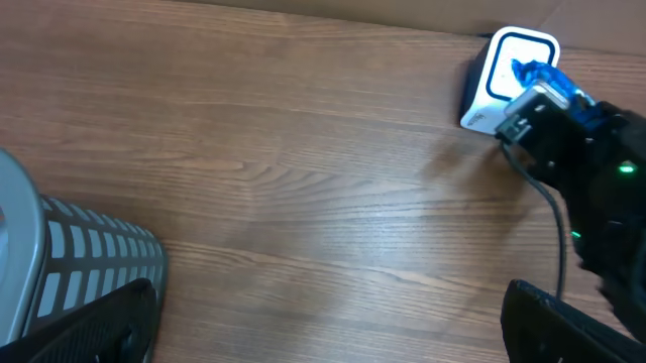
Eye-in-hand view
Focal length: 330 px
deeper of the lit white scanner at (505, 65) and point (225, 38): point (225, 38)
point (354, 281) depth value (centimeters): 44
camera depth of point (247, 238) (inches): 18
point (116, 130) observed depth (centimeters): 48
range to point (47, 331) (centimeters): 6
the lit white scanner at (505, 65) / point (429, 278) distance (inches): 12
